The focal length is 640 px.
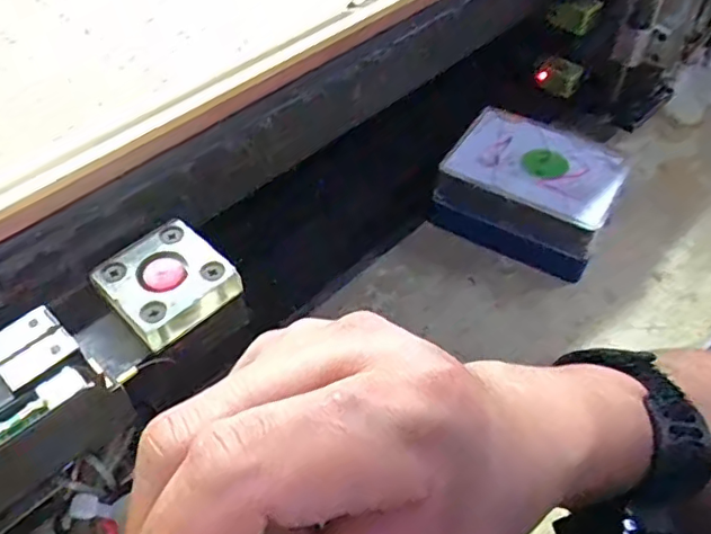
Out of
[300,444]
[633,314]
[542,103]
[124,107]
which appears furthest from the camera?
[542,103]

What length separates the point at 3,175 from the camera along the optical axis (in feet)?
0.737

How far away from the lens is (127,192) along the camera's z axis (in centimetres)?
24.1

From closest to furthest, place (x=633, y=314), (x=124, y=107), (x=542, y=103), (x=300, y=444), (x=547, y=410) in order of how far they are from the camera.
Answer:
(x=300, y=444) → (x=547, y=410) → (x=124, y=107) → (x=633, y=314) → (x=542, y=103)

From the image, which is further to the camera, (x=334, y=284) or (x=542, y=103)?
(x=542, y=103)

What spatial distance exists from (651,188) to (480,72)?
148mm

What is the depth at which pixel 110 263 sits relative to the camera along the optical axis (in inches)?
9.30

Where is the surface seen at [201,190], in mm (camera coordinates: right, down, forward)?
(-64, -32, 262)

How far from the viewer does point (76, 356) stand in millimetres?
197

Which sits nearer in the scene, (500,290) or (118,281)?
(118,281)

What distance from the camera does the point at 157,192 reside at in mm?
249

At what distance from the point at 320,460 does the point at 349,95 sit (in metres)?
0.214

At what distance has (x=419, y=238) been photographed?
16.90 inches

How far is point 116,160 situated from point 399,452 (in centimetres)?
16.2

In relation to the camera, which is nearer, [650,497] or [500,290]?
[650,497]

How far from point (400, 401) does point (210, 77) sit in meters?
0.180

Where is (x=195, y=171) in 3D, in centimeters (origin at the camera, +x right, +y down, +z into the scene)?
(-6.5, -3.9, 25.8)

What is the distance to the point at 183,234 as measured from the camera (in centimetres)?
24.5

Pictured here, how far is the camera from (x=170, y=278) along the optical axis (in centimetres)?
23.2

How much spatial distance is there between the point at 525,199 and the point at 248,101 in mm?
201

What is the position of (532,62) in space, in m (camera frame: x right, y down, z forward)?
(0.132, -0.153, 0.478)

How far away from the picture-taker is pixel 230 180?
0.890 ft
